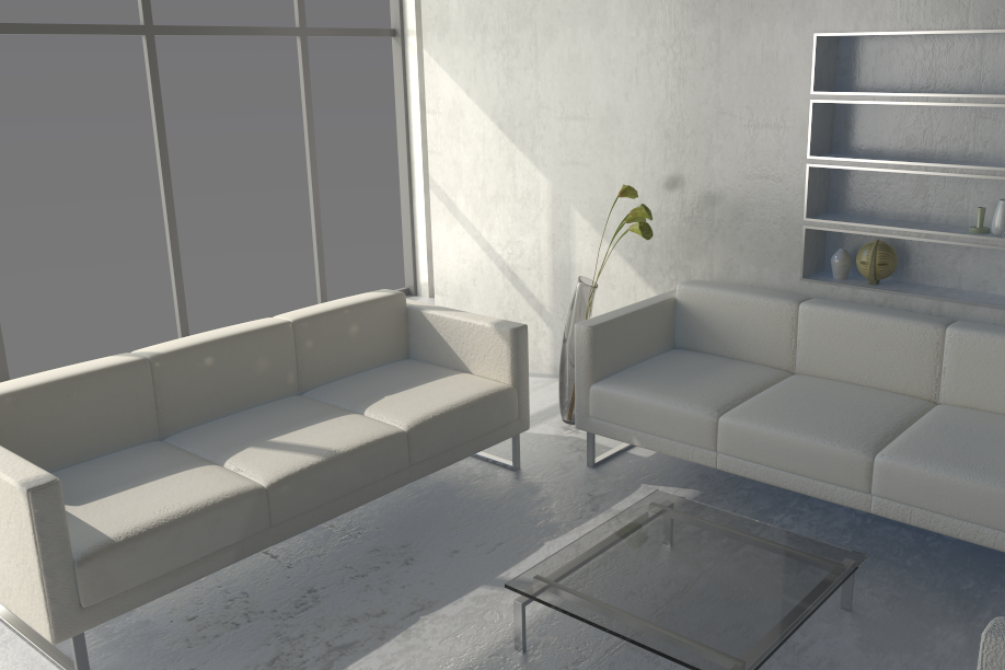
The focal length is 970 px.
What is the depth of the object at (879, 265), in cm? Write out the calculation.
Opposite edges: (859, 271), (894, 249)
Real span ≈ 16.8 cm
Span in pixels = √((894 - 859)² + (271 - 249)²) = 41 px
Depth = focal length · real span / span in pixels = 970 · 16.8 / 41 = 397.5 cm
